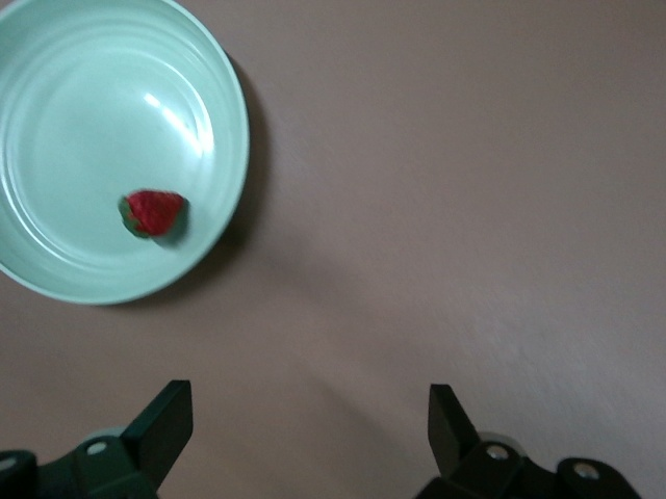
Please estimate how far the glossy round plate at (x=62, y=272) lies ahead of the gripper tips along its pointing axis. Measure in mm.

101 mm.

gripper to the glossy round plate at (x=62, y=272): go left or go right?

Left.

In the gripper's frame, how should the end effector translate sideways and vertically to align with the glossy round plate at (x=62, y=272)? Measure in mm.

Left by 169 mm, up by 41 mm.

